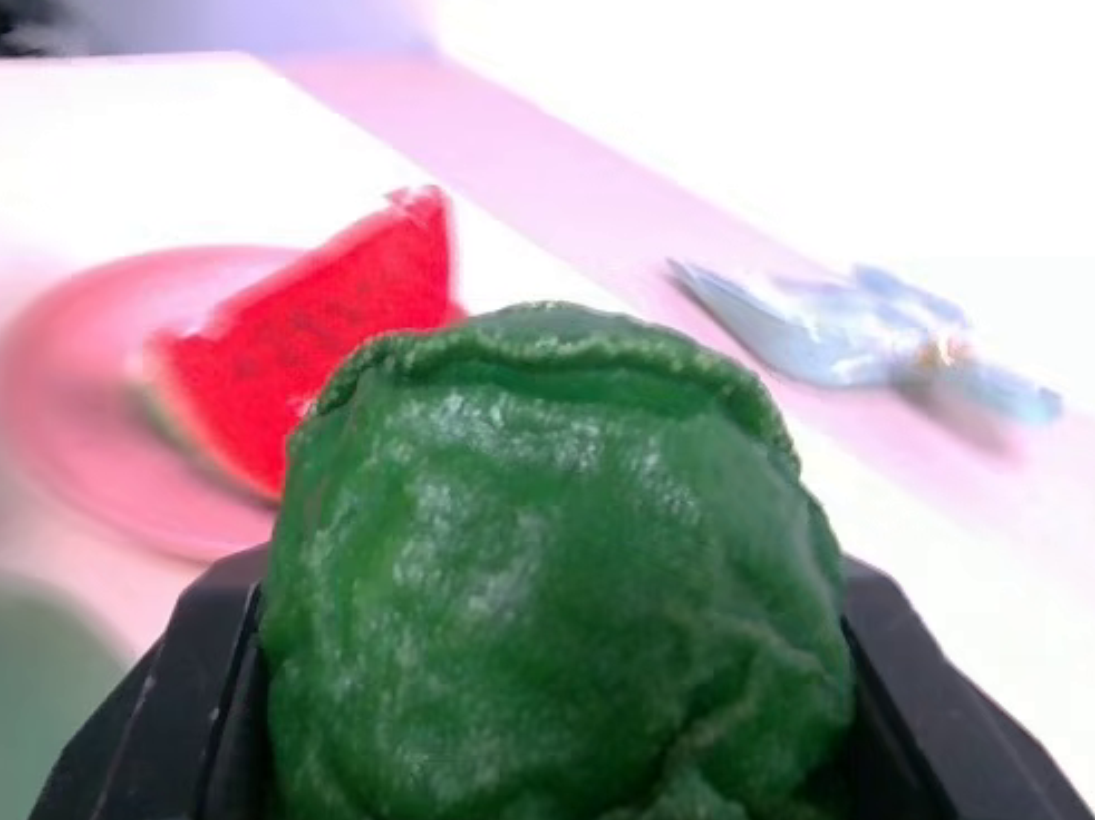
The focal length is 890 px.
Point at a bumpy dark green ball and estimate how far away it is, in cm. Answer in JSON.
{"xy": [551, 720], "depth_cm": 5.9}
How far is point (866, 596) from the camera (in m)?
0.074
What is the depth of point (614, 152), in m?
0.711
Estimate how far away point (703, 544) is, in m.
0.062
